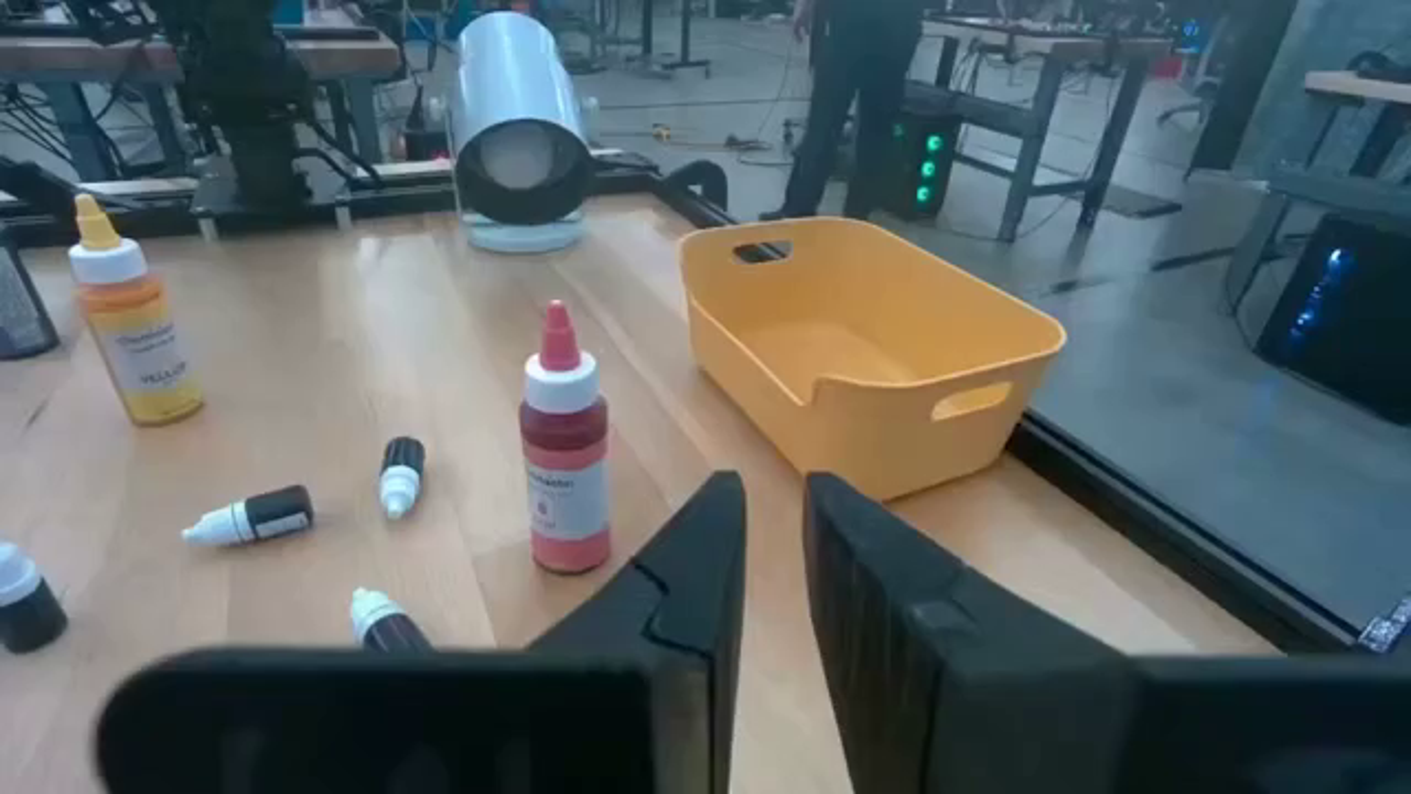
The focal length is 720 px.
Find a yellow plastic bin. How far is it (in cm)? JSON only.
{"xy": [874, 353], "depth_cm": 48.0}
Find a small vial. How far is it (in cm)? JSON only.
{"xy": [272, 514], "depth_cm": 31.1}
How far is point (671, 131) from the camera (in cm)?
414.8
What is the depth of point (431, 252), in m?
0.610
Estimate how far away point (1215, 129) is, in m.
3.903
